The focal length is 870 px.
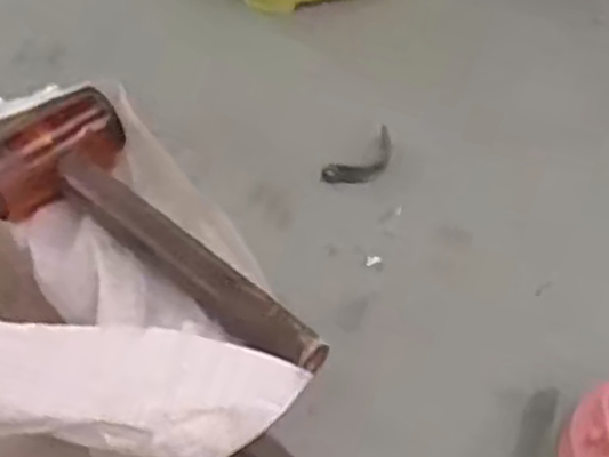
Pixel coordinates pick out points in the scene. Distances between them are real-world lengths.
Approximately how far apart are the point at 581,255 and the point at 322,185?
179 millimetres

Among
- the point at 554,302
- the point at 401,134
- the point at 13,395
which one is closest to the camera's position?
the point at 13,395

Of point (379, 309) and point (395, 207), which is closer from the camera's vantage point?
point (379, 309)

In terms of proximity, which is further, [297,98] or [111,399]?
[297,98]

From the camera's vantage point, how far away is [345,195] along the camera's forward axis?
60.3cm

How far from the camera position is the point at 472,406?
0.478m

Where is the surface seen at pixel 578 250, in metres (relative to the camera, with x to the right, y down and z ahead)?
(0.176, 0.014, 0.558)

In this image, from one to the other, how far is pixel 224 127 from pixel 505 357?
0.877ft

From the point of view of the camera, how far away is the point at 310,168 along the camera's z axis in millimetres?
619

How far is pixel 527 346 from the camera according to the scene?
1.663 ft

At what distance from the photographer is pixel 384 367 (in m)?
0.500

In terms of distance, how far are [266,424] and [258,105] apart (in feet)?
0.923

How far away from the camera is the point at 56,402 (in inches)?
16.95

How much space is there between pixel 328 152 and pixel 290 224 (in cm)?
7.7

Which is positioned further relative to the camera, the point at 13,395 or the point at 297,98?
the point at 297,98

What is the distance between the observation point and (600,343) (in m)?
0.510

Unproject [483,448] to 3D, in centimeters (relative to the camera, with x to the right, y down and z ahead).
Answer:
(9.5, 11.6, 45.9)

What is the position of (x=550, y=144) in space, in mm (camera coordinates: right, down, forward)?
(178, -61, 630)

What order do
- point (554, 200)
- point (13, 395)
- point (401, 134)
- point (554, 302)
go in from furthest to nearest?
point (401, 134), point (554, 200), point (554, 302), point (13, 395)

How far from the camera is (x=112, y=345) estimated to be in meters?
0.457

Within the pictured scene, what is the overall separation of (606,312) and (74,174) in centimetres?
34.4

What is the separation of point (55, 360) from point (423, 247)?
0.245m

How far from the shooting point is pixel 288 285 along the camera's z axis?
54.2 cm
